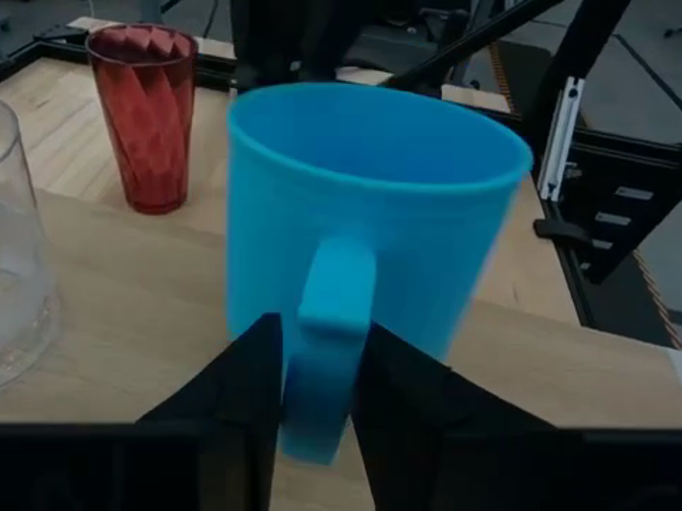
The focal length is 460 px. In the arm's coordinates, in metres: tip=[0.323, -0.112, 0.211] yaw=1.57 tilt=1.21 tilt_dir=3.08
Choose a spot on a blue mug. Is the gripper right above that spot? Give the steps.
Blue mug: pixel (390, 210)
Where the gripper would land: (317, 340)
Gap right in the image ≈ 0.013 m
Gap up in the image ≈ 0.018 m
Image right, in the arm's axes = (cos(yaw), sin(yaw)) = (cos(1.57), sin(1.57)) = (0.001, 1.000)
Image up, in the arm's axes = (-sin(yaw), cos(yaw)) = (-1.000, 0.001)
Move = gap right * image right + gap up * image up = 0.013 * (0.001, 1.000) + 0.018 * (-1.000, 0.001) = (-0.018, 0.013) m
Goal = tip + move = (0.323, -0.112) + (-0.018, 0.013) = (0.305, -0.099) m
Length of the move = sqrt((-0.018)^2 + 0.013^2) = 0.022 m
Lined up (within 0.02 m)? 0.022 >= 0.02, so no
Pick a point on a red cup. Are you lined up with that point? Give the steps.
Red cup: pixel (159, 71)
Where the gripper would land: (317, 340)
Gap right in the image ≈ -0.095 m
Gap up in the image ≈ 0.304 m
Image right, in the arm's axes = (cos(yaw), sin(yaw)) = (cos(1.57), sin(1.57)) = (0.001, 1.000)
Image up, in the arm's axes = (-sin(yaw), cos(yaw)) = (-1.000, 0.001)
Move = gap right * image right + gap up * image up = -0.095 * (0.001, 1.000) + 0.304 * (-1.000, 0.001) = (-0.304, -0.095) m
Goal = tip + move = (0.323, -0.112) + (-0.304, -0.095) = (0.019, -0.207) m
Length of the move = sqrt((-0.304)^2 + (-0.095)^2) = 0.318 m
Lined up (within 0.02 m)? 0.318 >= 0.02, so no
